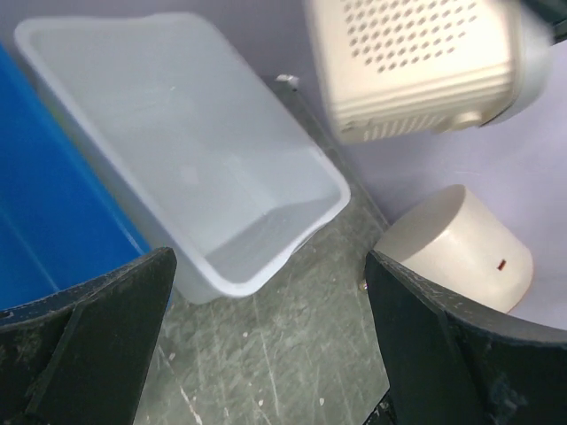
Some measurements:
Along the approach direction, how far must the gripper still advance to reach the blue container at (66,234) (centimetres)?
13.3 cm.

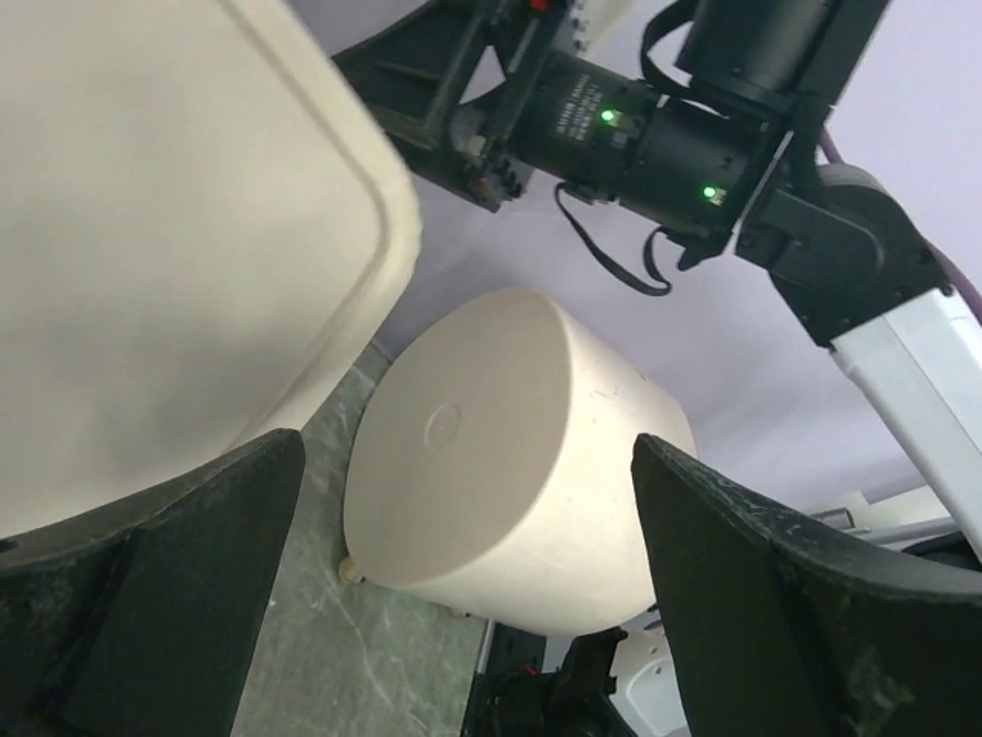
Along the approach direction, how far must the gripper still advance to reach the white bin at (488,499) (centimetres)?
9.8 cm.

